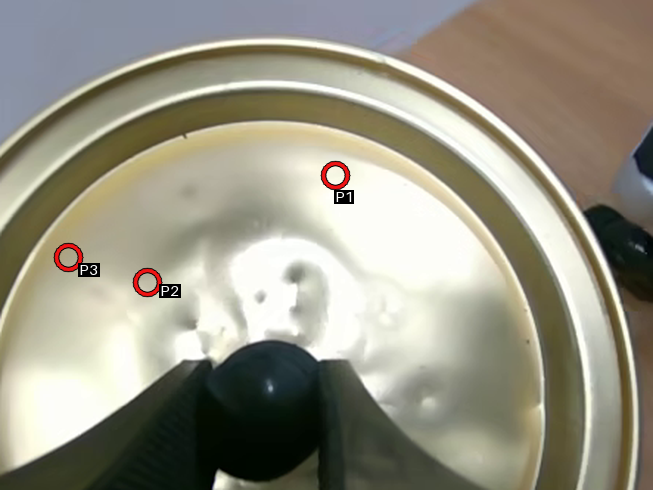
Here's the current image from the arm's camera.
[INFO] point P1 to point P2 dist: 6.2 cm
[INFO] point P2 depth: 16.1 cm
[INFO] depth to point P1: 16.9 cm
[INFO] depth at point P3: 16.1 cm
